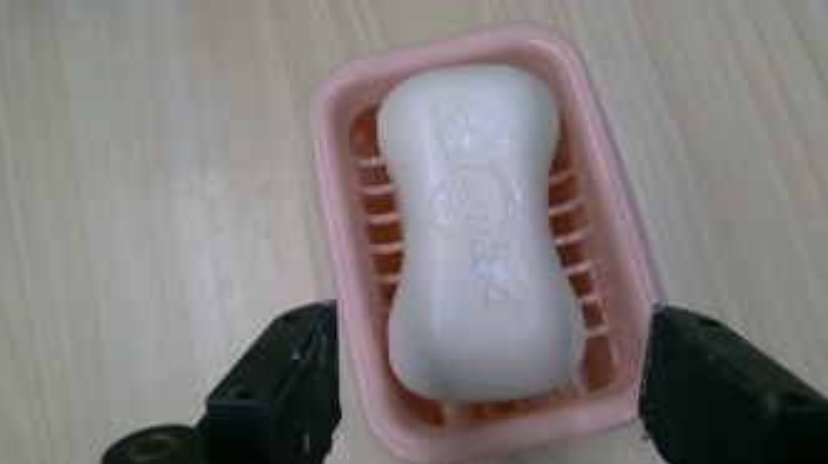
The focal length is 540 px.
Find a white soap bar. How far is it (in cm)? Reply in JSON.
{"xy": [482, 235], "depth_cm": 13.6}
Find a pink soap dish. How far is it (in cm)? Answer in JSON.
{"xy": [340, 160], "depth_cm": 15.8}
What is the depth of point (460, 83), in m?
0.14
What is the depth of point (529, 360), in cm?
13.3
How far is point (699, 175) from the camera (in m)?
0.19
